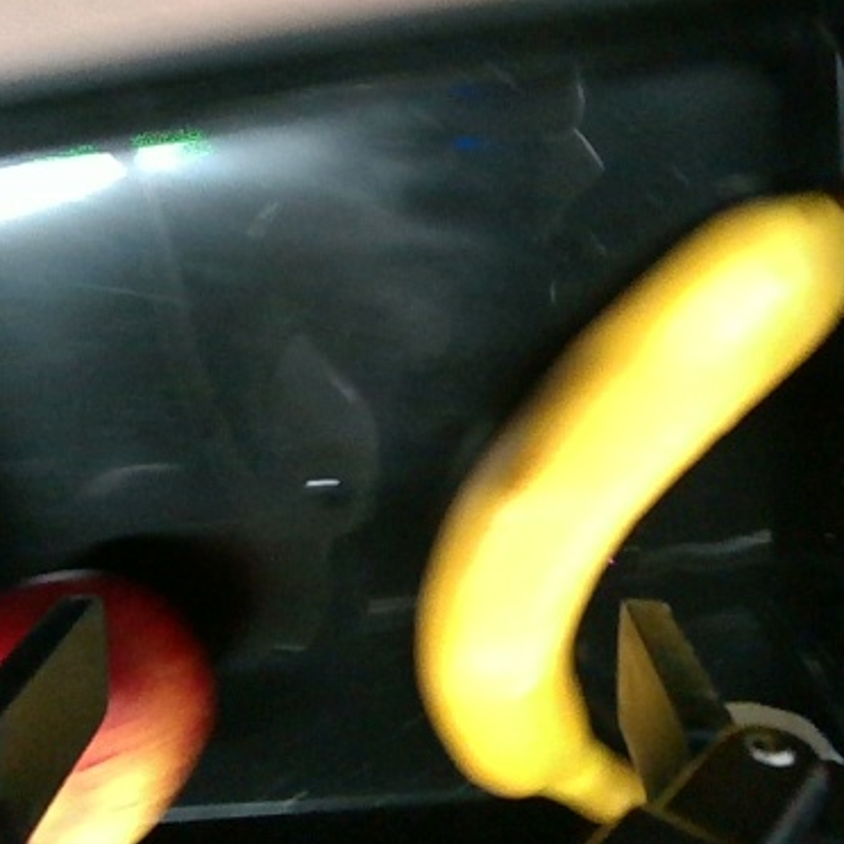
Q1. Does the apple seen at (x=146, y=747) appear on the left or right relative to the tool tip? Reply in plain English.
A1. From the hand's current position, the apple seen at (x=146, y=747) is to the left.

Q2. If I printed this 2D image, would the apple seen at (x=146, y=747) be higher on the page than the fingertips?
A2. No.

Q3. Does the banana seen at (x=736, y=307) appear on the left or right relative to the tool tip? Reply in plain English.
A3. From the hand's current position, the banana seen at (x=736, y=307) is to the right.

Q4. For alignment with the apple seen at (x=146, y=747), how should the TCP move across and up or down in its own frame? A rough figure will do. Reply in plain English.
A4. The in-plane displacement from the gripper axis to the apple seen at (x=146, y=747) amounts to 6 centimeters to the left and 5 centimeters down.

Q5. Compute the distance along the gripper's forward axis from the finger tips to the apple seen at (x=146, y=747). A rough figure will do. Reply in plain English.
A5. Depth-wise, along the approach, the apple seen at (x=146, y=747) lies in front of the fingers by 5 centimeters.

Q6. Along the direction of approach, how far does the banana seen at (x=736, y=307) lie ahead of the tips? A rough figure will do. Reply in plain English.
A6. Looking down the gripper's axis, the fingertips are behind the banana seen at (x=736, y=307) by 4 centimeters.

